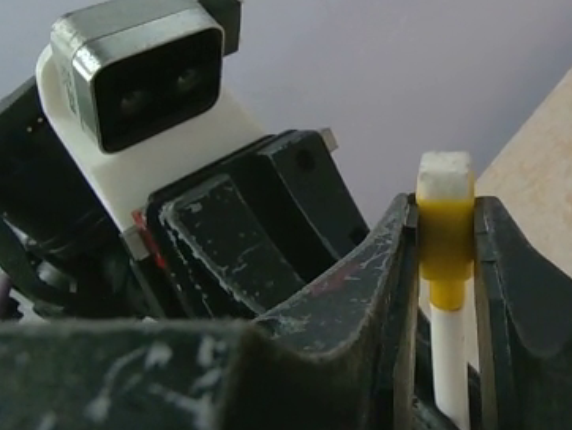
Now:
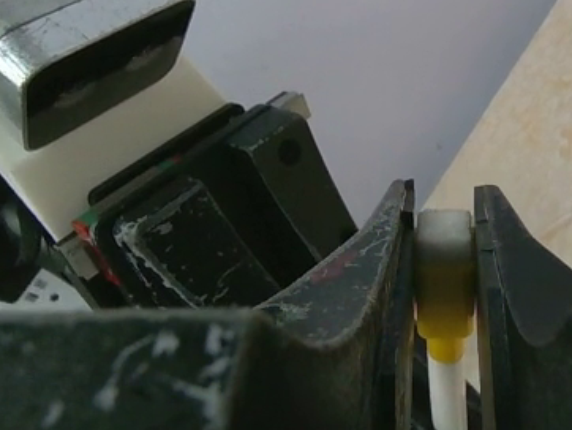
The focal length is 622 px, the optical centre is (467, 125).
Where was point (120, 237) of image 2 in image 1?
moved
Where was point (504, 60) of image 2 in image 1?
[518, 111]
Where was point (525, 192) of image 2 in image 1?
hidden
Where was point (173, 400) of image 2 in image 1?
on the gripper
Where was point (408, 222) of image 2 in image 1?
on the gripper
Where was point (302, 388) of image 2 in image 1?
on the gripper
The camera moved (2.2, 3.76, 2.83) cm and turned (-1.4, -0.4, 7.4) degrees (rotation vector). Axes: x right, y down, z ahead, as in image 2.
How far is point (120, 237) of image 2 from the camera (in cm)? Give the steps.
Match in image 1: it moved, so can't triangulate
Depth by eye ≈ 14.7 cm
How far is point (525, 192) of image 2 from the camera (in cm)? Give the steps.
Match in image 1: hidden, so can't triangulate
Depth by eye ≈ 61.6 cm
